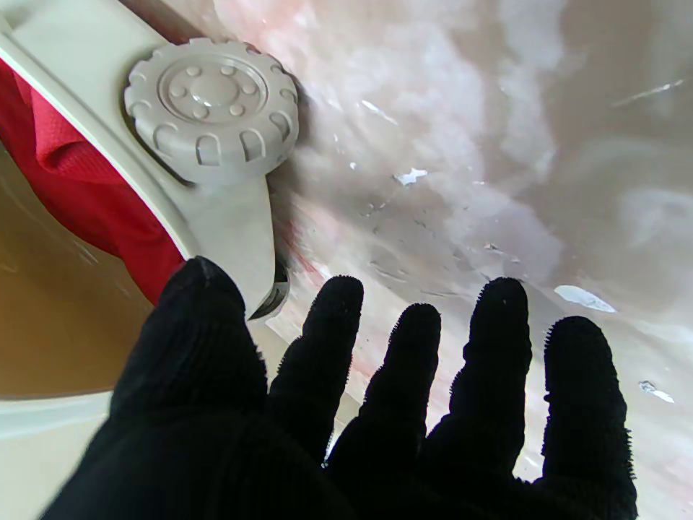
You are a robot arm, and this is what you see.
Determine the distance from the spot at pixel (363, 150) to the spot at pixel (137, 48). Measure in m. 0.088 m
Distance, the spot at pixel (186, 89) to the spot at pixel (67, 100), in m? 0.036 m
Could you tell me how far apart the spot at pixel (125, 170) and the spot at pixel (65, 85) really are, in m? 0.034 m
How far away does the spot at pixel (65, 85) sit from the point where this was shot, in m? 0.121 m
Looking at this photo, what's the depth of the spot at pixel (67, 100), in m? 0.118 m
